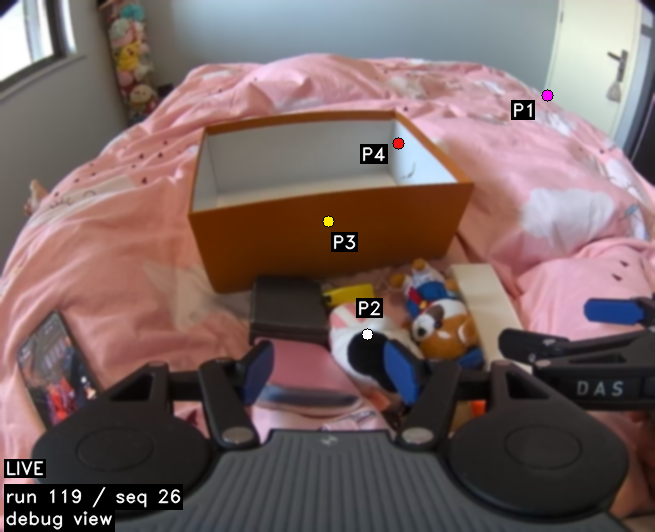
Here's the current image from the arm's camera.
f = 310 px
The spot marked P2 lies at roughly 22.7 cm from the camera.
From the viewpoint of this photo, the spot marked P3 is 28.7 cm away.
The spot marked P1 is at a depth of 174.8 cm.
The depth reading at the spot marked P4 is 44.7 cm.
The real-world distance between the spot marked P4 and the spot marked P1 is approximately 253.4 cm.
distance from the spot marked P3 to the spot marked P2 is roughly 11.6 cm
